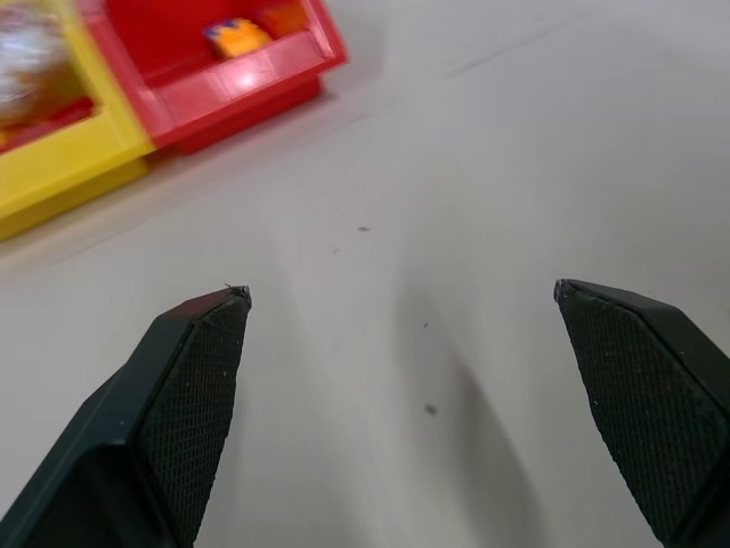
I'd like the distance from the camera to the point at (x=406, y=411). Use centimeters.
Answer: That's 14 centimeters.
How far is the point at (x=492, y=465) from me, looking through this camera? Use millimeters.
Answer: Roughly 126 millimeters.
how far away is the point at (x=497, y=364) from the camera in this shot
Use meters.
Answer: The camera is 0.14 meters from the point at (x=497, y=364).
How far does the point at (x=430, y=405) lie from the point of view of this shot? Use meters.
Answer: Estimated at 0.14 meters.
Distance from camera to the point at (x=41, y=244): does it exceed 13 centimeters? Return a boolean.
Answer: True
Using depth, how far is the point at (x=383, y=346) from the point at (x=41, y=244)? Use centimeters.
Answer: roughly 19 centimeters
